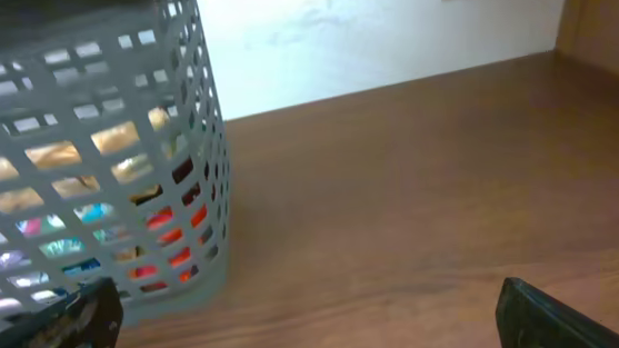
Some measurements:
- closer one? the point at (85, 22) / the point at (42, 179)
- the point at (85, 22)
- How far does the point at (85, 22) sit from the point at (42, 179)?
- ~101 millimeters
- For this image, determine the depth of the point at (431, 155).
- ~463 millimeters
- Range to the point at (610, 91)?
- ~515 millimeters
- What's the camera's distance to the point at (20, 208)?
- ~224 millimeters
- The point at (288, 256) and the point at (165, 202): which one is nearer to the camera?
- the point at (165, 202)
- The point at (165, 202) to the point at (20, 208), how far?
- ~84 millimeters
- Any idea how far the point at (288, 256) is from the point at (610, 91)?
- ~526 millimeters
